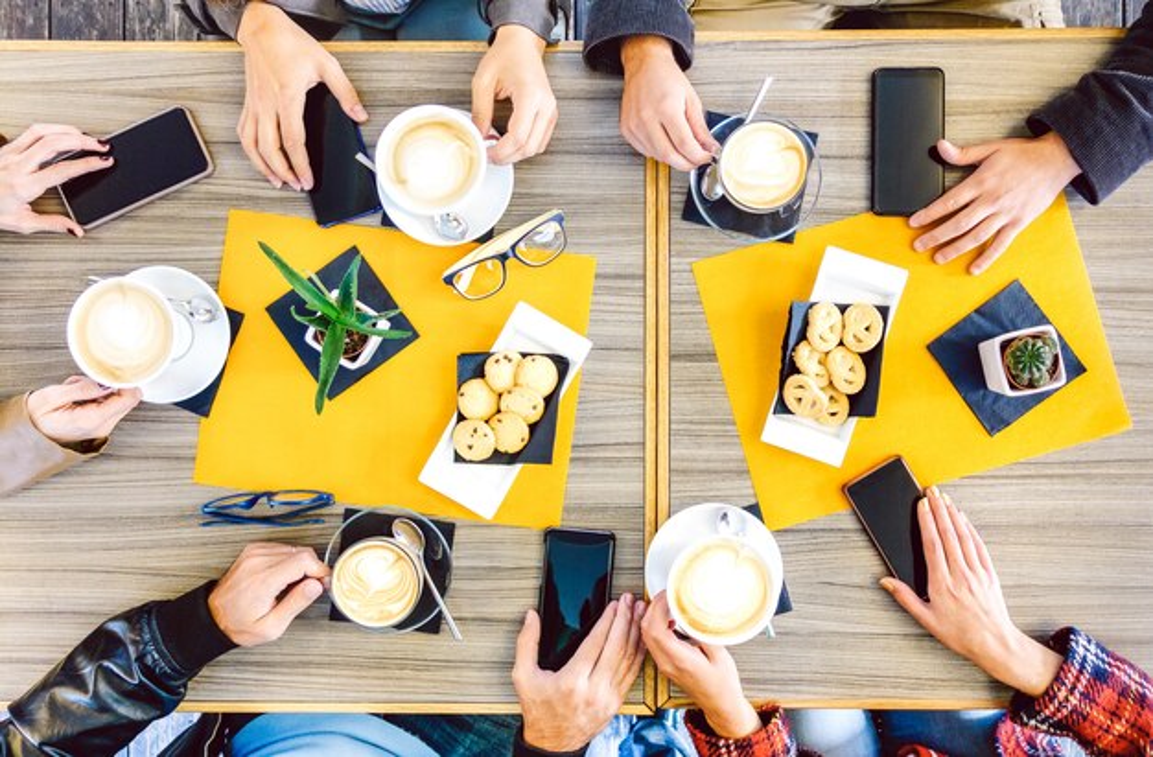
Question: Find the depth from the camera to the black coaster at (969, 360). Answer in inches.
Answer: 46.5 inches.

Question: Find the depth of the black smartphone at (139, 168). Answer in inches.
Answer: 47.1 inches.

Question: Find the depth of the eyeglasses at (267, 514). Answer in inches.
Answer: 46.9 inches.

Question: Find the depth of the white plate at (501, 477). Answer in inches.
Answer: 46.3 inches.

